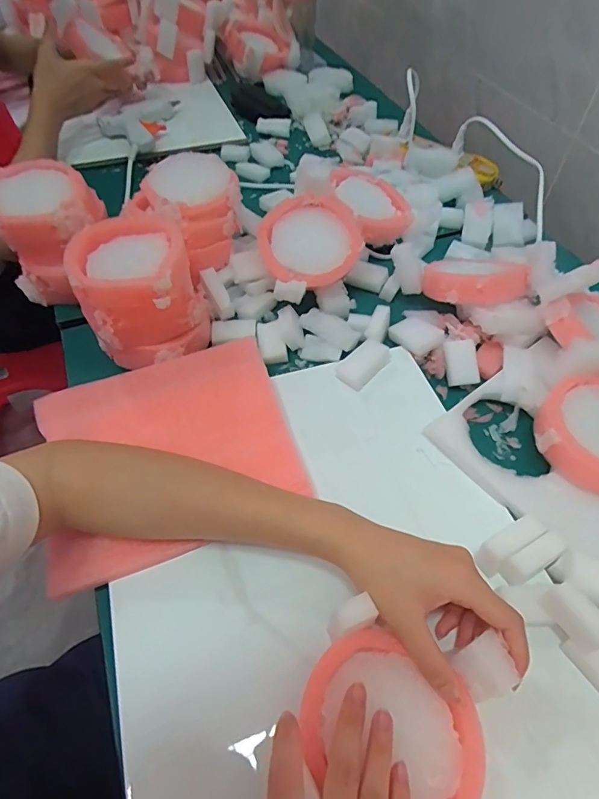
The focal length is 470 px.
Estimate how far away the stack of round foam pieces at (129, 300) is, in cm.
42.5
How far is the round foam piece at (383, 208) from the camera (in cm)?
54.5
